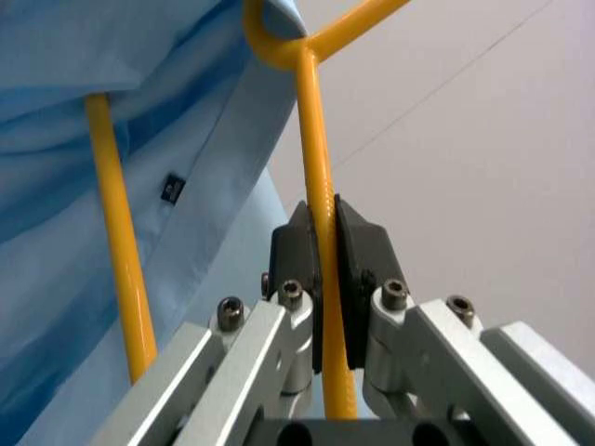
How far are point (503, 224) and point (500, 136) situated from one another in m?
0.141

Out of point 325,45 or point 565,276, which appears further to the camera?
point 565,276

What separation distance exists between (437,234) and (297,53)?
1.847 ft

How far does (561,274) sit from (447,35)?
0.439 m

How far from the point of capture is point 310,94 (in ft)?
0.487

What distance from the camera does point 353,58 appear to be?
721mm

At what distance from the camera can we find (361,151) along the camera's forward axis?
68.4 cm

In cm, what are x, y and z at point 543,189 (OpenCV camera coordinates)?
(49.6, -5.1, 59.8)

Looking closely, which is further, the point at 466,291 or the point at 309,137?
the point at 466,291

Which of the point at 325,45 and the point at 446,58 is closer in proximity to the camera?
the point at 325,45

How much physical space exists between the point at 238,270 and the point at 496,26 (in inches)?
26.96

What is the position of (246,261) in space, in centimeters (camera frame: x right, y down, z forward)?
(-9.0, 5.3, 56.9)

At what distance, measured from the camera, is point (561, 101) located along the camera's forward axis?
61.5cm

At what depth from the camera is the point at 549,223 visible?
0.587 metres

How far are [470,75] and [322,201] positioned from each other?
27.09 inches

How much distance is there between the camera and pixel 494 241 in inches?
23.72

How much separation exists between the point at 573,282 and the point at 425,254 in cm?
26.4

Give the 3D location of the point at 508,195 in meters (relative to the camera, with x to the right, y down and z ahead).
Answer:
(0.433, -0.042, 0.610)

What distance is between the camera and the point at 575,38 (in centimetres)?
62.8

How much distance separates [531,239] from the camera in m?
0.590

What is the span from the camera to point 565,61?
2.049 ft
